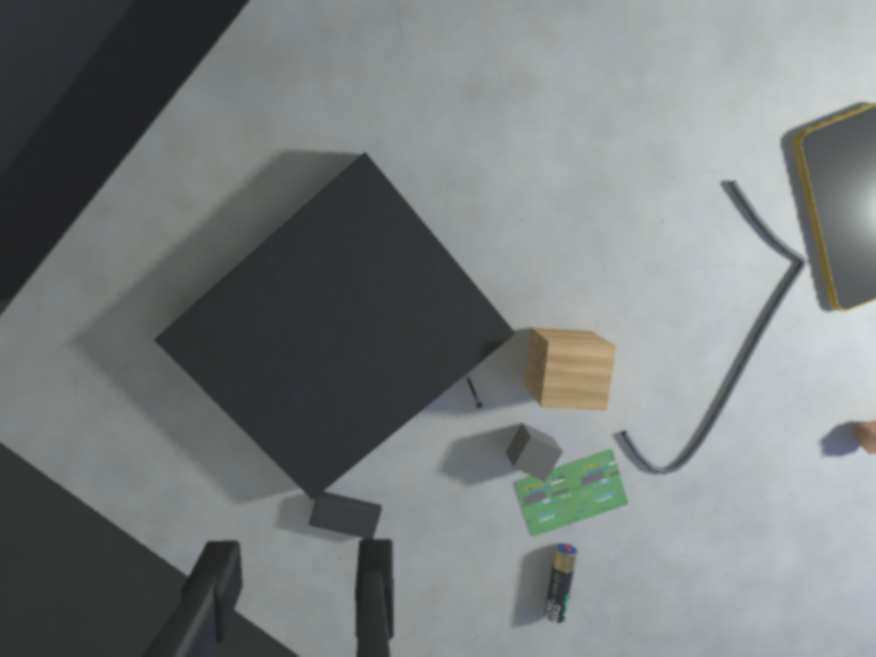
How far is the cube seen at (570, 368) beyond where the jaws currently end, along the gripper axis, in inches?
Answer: Around 10.9 inches
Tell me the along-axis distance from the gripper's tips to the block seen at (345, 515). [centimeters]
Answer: Around 31.0 centimeters
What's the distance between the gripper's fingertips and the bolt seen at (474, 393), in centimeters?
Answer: Around 33.9 centimeters
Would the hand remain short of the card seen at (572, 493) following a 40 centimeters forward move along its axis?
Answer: No
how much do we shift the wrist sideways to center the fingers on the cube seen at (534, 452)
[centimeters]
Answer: Right: 13.5 centimeters
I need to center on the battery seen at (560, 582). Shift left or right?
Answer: Right
